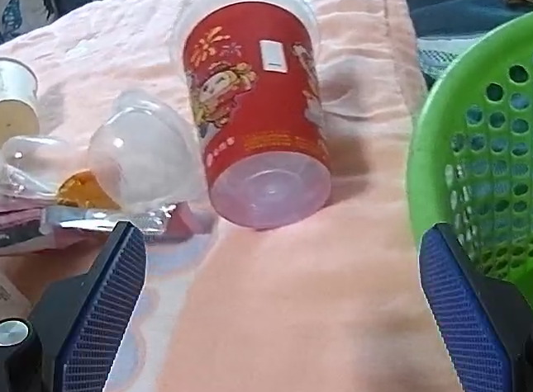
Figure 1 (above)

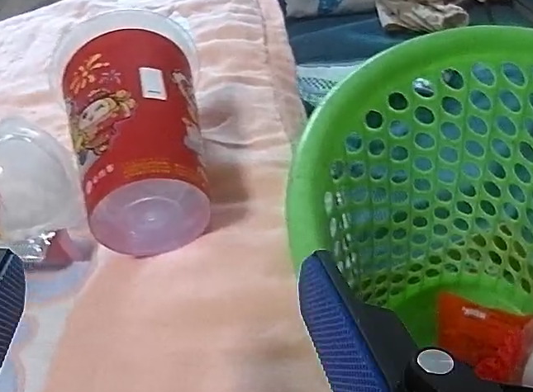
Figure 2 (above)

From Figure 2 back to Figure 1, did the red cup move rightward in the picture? yes
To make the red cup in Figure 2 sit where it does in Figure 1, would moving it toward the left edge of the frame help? no
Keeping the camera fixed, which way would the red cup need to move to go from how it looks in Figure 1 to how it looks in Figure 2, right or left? left
